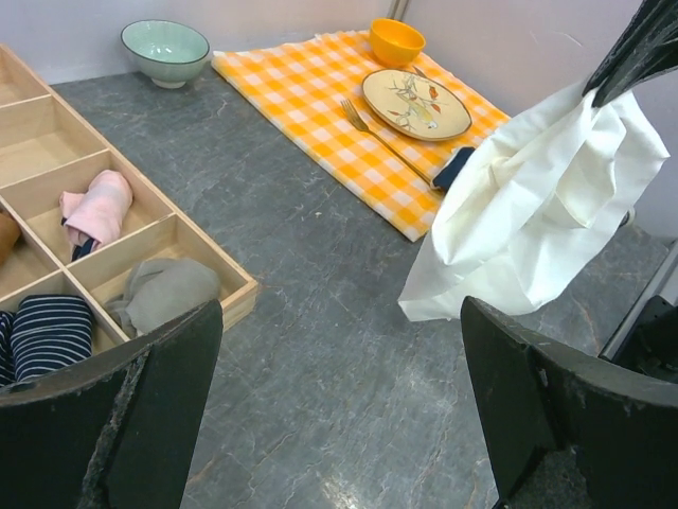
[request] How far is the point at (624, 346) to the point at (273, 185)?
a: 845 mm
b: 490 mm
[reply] b
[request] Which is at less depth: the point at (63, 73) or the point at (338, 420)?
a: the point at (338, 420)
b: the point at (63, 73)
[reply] a
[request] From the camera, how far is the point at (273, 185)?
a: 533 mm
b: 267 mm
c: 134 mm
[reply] a
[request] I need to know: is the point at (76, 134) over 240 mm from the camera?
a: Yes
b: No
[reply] a
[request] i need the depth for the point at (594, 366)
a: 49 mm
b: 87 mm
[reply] b
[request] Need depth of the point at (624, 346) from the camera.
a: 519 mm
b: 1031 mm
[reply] a
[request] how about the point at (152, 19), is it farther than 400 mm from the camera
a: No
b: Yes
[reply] b
